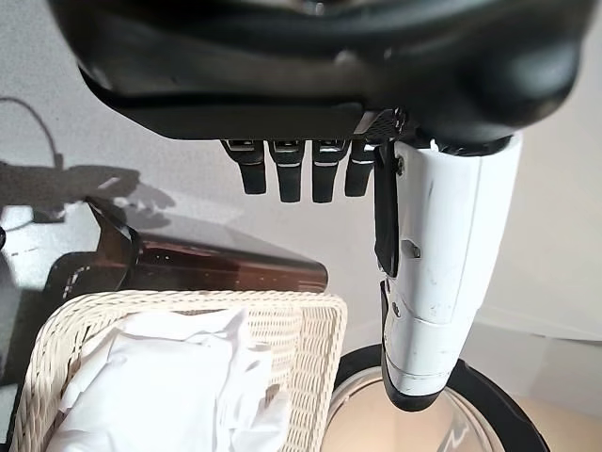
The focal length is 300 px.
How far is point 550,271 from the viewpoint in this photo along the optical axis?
4.217ft

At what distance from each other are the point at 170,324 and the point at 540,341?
4.934 ft

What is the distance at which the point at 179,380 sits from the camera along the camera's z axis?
12.31 inches

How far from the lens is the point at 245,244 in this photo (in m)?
0.782

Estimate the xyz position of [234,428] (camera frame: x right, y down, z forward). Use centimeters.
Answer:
(-8.8, 24.6, 36.4)

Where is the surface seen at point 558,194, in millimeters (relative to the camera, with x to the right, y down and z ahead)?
(999, -112, 1216)

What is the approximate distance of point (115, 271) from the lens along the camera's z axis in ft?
1.923

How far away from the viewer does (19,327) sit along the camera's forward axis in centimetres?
49.4

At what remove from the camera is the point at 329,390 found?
0.443 m

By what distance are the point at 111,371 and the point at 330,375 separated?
0.285m

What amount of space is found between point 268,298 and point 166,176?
44.4cm

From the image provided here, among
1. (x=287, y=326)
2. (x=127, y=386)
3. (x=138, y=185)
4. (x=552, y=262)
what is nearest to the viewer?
(x=127, y=386)

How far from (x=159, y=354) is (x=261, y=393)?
165 mm

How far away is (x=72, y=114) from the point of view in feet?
1.805

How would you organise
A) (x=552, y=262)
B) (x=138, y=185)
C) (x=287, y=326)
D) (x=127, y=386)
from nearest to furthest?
(x=127, y=386) < (x=287, y=326) < (x=138, y=185) < (x=552, y=262)

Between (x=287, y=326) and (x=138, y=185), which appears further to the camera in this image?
(x=138, y=185)

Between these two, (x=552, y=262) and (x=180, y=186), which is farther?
(x=552, y=262)

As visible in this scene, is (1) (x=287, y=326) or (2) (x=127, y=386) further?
(1) (x=287, y=326)

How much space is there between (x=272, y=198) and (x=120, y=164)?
365 mm

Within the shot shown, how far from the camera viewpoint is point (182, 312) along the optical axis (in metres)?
0.311

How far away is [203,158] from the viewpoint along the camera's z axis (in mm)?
712

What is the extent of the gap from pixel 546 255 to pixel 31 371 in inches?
63.20

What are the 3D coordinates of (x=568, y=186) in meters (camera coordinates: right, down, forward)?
(1.024, -0.140, 1.195)
